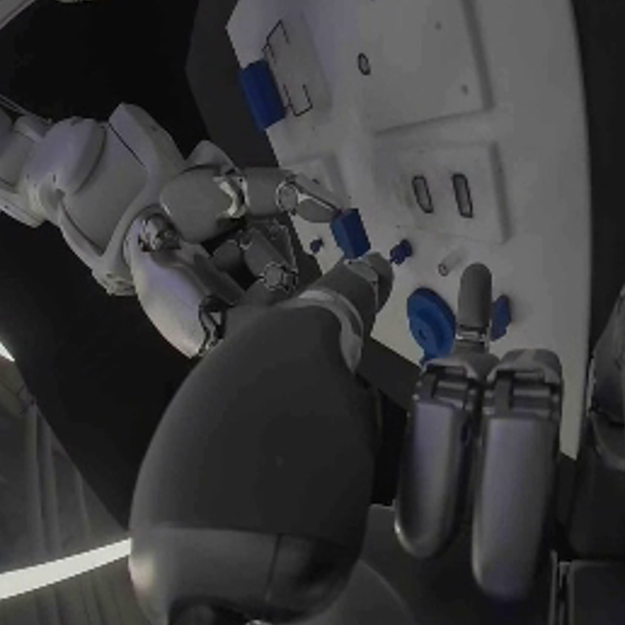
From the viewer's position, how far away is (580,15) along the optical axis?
0.08m

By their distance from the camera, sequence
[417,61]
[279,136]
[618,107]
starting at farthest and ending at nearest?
[279,136]
[417,61]
[618,107]

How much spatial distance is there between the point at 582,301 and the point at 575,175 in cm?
6.1

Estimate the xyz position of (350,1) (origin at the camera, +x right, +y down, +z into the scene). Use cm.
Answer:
(1.7, -16.4, 17.7)

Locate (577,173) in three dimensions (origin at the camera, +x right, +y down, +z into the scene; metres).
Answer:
(0.122, -0.055, 0.113)

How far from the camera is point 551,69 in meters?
0.10

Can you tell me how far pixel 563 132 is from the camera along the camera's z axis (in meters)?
0.11

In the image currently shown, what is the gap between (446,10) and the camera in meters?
0.12

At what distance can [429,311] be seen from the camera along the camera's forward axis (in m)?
0.26

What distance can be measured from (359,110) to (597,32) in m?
0.17

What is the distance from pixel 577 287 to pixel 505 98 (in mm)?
93

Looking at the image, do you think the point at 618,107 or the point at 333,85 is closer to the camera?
the point at 618,107

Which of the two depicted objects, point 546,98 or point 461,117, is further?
point 461,117

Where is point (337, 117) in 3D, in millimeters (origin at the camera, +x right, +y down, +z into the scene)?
(18, -135, 263)

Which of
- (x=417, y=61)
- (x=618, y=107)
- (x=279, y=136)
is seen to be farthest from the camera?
(x=279, y=136)

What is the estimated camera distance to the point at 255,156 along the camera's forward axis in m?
0.50

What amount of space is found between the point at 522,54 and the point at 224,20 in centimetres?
40.2

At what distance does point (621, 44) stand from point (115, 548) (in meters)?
2.13

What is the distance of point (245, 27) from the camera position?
323 millimetres

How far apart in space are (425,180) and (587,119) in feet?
0.36

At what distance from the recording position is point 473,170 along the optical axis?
0.16 m

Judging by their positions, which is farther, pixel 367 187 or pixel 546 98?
pixel 367 187

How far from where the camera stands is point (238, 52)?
1.210 feet
